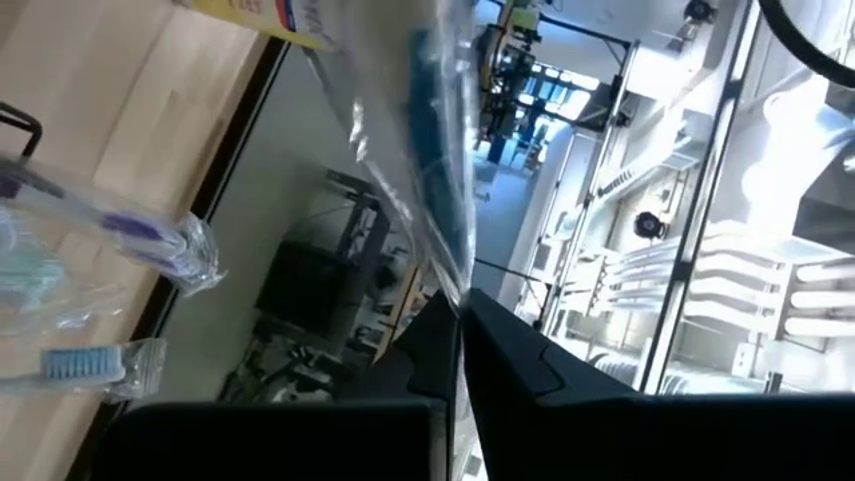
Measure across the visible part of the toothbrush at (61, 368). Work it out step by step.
Real size ≈ 1.8 cm
Edge pixels: (60, 349), (63, 389)
Apparent size = √((63 - 60)² + (389 - 349)²) = 40 px
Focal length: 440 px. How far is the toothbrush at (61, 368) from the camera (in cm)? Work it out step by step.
Distance from the camera = focal length × real size / apparent size = 440 × 1.8 / 40 = 19.8 cm
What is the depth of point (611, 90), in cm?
427.4
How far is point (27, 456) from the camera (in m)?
0.402
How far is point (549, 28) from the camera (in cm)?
407.6
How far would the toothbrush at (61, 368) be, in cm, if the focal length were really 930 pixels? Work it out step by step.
Distance from the camera = focal length × real size / apparent size = 930 × 1.8 / 40 = 41.9 cm
